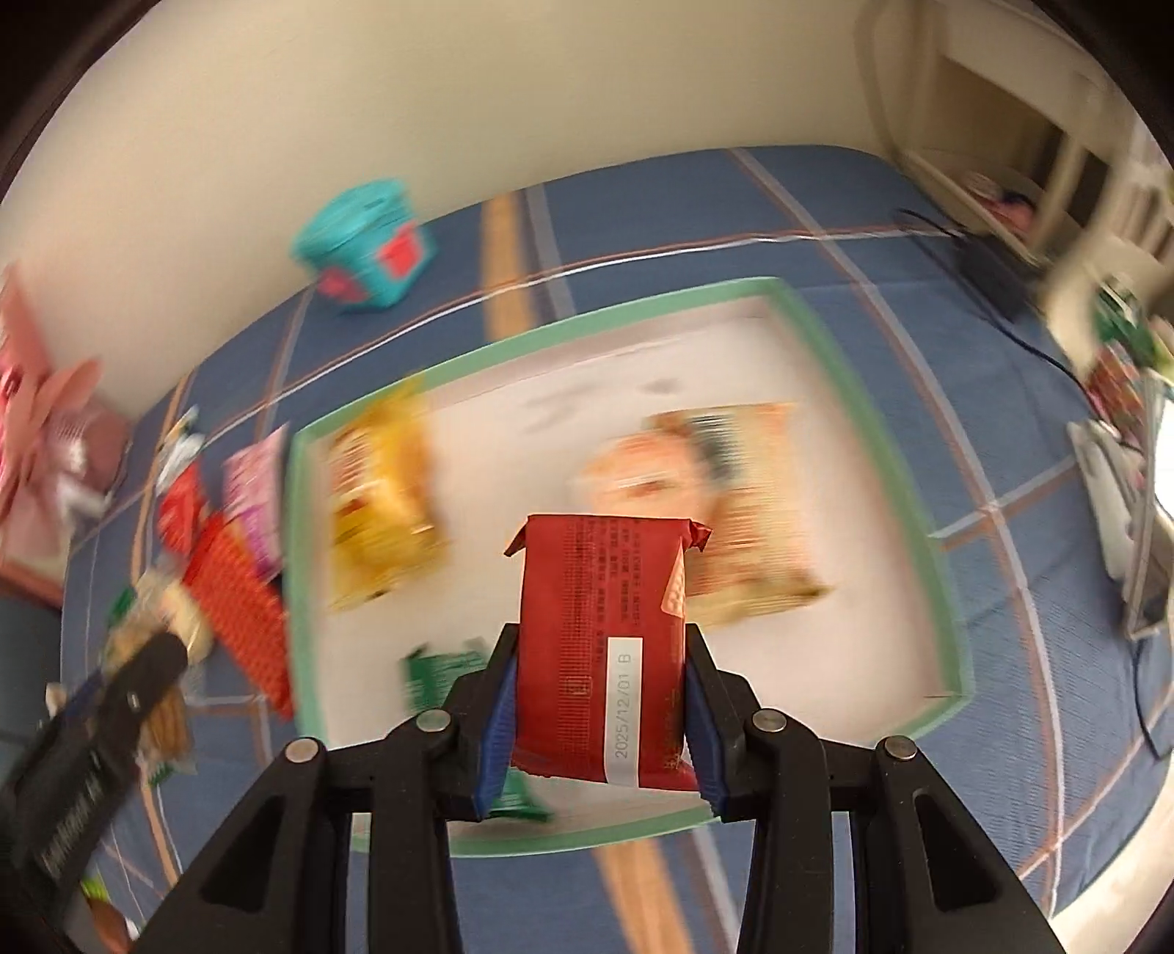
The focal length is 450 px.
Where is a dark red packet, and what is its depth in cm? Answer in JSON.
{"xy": [601, 641], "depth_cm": 9.8}
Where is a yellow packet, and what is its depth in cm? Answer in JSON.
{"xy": [385, 528], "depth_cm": 17.4}
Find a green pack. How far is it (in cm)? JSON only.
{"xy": [430, 677], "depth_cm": 16.6}
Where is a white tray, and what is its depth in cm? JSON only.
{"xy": [866, 664], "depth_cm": 16.2}
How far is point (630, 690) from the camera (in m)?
0.095
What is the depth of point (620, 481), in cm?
16.9
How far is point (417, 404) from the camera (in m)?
0.212
